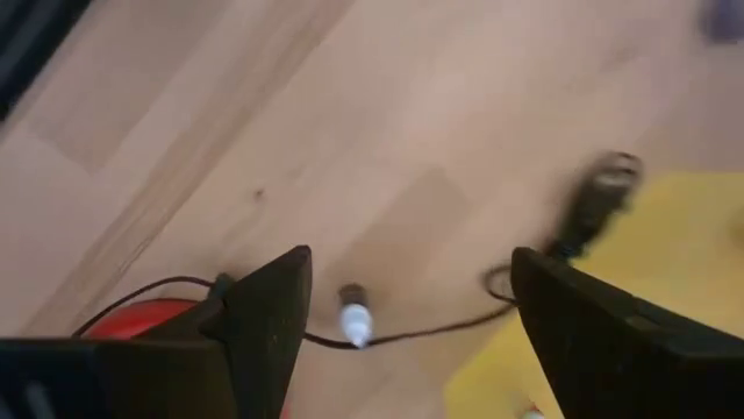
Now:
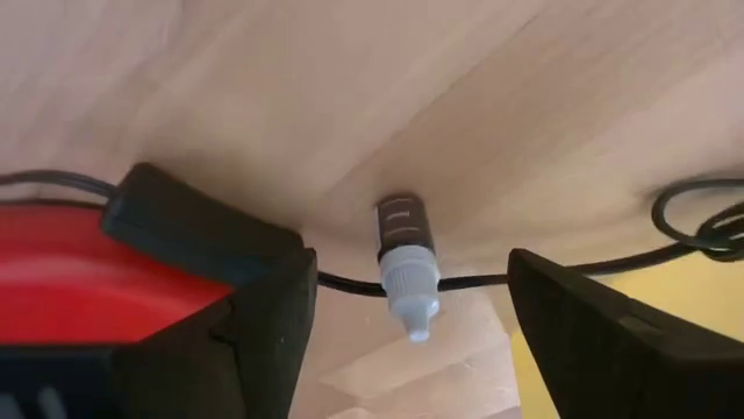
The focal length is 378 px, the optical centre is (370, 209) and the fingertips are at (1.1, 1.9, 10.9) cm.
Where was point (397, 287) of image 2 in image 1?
[349, 321]
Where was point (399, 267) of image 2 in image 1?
[350, 312]
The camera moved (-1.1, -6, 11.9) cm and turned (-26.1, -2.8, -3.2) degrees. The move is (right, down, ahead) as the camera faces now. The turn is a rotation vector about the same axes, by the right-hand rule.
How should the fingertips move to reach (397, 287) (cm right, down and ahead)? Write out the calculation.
Match in image 1: (349, 321)
Lens distortion: small
Without the rotation = (349, 321) rotated by (26.1, 2.8, 3.2) degrees = (367, 144)
Shift in y = 144 - 287 = -143 px
Pixels from centre = 144 - 209 = -65 px
Depth = (focal length * move down - pixels from centre * move ahead) / shift = (378 * (-6) - (-65) * 11.9) / (-143) = (-2268 - (-773.5)) / (-143) = -1494.5 / (-143) = 10.5 cm
Right of the camera = (x - centre x) * depth / focal length = (397 - 370) * 10.5 / 378 = 0.8 cm
Down from the camera = (y - centre y) * depth / focal length = (287 - 209) * 10.5 / 378 = 2.2 cm
From the fingertips = (right, down, depth) - fingertips = (0.8, 2.2, 10.5) - (1.1, 1.9, 10.9) = (-0.3, 0.3, -0.4) cm
Between the fingers? yes
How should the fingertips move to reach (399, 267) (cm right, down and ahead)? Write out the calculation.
Match in image 1: (350, 312)
Lens distortion: small
Without the rotation = (350, 312) rotated by (26.1, 2.8, 3.2) degrees = (368, 136)
Shift in y = 136 - 267 = -131 px
Pixels from centre = 136 - 209 = -73 px
Depth = (focal length * move down - pixels from centre * move ahead) / shift = (378 * (-6) - (-73) * 11.9) / (-131) = (-2268 - (-868.7)) / (-131) = -1399.3 / (-131) = 10.7 cm
Right of the camera = (x - centre x) * depth / focal length = (399 - 370) * 10.7 / 378 = 0.8 cm
Down from the camera = (y - centre y) * depth / focal length = (267 - 209) * 10.7 / 378 = 1.6 cm
From the fingertips = (right, down, depth) - fingertips = (0.8, 1.6, 10.7) - (1.1, 1.9, 10.9) = (-0.3, -0.3, -0.2) cm
Between the fingers? yes
